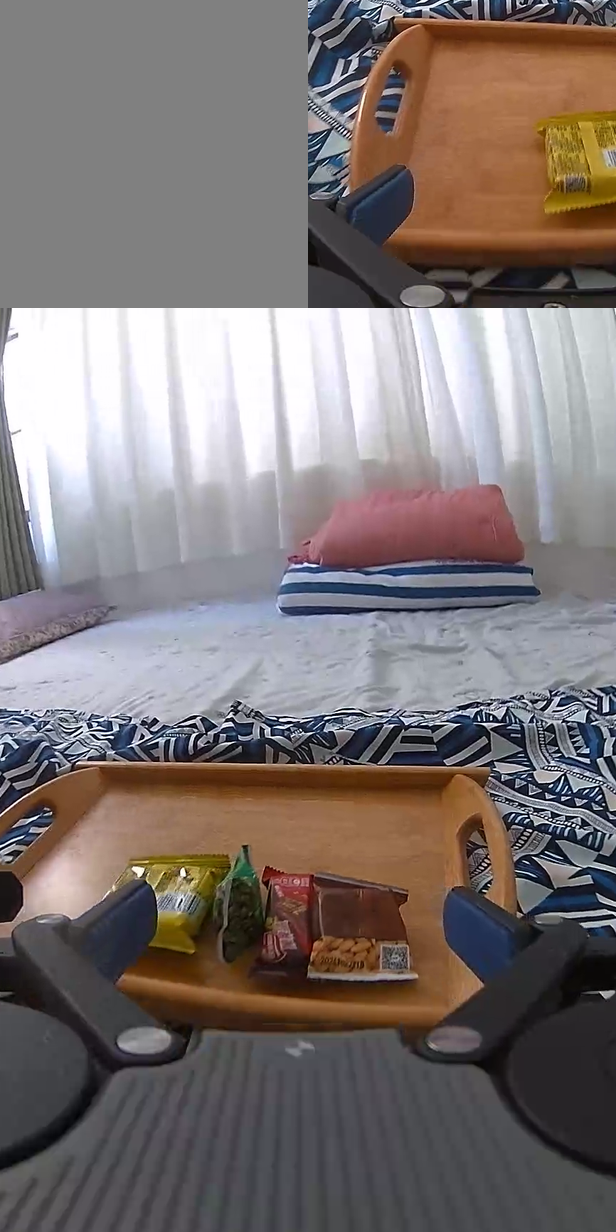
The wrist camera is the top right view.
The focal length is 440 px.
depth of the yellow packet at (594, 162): 0.27 m
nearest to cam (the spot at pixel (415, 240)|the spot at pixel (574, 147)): the spot at pixel (415, 240)
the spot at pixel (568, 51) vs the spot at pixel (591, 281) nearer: the spot at pixel (591, 281)
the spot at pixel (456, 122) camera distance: 0.34 m
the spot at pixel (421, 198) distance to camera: 0.28 m
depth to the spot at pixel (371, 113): 0.30 m
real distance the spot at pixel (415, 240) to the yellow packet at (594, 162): 0.12 m
